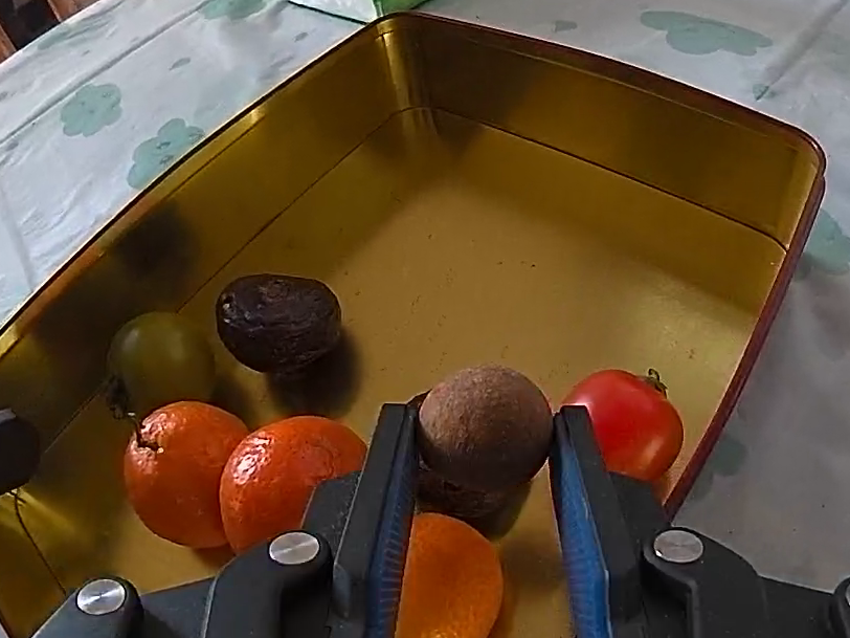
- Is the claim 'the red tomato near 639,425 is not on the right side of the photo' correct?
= no
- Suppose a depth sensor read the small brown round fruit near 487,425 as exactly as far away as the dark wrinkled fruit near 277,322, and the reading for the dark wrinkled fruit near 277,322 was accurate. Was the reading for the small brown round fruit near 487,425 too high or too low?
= too high
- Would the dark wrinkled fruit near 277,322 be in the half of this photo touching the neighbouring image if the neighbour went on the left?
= yes
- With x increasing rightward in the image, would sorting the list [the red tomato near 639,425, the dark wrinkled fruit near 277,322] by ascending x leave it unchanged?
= no
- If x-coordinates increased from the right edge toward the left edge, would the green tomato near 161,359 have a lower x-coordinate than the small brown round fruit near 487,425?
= no
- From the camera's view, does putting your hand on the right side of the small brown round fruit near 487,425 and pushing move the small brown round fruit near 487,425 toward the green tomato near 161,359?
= yes
